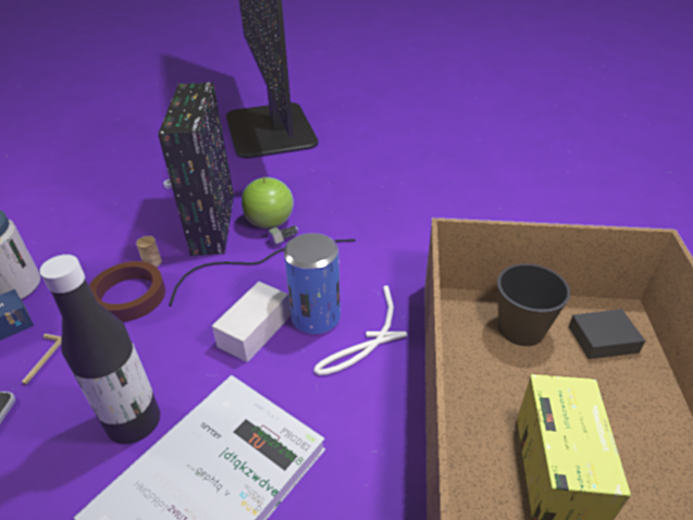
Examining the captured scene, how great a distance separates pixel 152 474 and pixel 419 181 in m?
0.661

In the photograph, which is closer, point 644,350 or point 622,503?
point 622,503

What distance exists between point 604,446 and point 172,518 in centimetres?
40.3

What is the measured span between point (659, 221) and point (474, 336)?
42.8 cm

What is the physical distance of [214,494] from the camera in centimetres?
51.4

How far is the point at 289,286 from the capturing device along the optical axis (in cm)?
65.9

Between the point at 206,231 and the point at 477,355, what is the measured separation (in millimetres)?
426

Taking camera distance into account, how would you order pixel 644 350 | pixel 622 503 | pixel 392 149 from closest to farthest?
pixel 622 503
pixel 644 350
pixel 392 149

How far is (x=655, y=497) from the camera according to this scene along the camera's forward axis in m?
0.524

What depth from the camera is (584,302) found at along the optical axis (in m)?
0.730

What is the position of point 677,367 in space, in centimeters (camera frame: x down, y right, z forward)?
(12.6, 39.1, 62.9)

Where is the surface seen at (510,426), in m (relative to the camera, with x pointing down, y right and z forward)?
(0.184, 0.181, 0.586)

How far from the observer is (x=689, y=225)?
2.835ft

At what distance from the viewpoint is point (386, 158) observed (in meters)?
1.046

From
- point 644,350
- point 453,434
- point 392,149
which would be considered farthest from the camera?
point 392,149

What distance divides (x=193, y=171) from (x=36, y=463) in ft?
1.291

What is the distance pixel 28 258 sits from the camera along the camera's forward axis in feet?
2.472

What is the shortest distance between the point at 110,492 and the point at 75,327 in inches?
6.67

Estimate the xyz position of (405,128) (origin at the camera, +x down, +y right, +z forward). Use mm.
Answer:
(-281, 126, 1140)

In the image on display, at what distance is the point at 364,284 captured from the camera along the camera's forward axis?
0.770m

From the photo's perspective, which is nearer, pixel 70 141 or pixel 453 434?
pixel 453 434

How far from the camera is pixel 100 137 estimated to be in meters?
1.131
